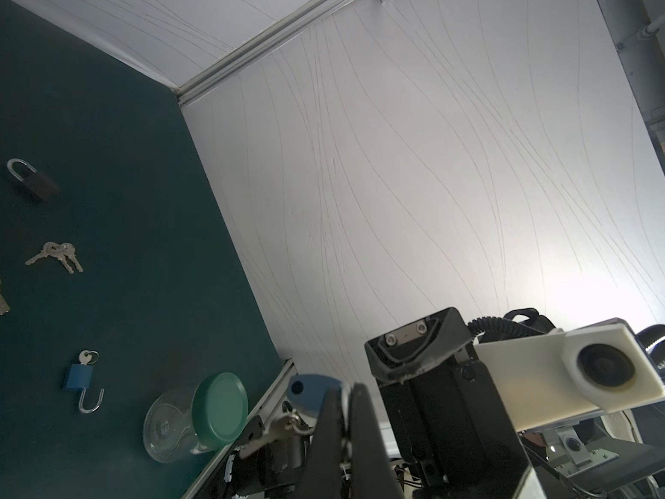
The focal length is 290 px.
Input: Is the spot at (272, 48) further away from the camera than the spot at (235, 335)? Format: JSON
Output: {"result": true}
Input: Depth estimate for the spot at (632, 338), please. Report lengths in mm. Format: JSON
Output: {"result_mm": 137}
Input: which of the spot at (69, 295) and the spot at (164, 104) does the camera see from farther away
Format: JSON
Output: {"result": "spot at (164, 104)"}
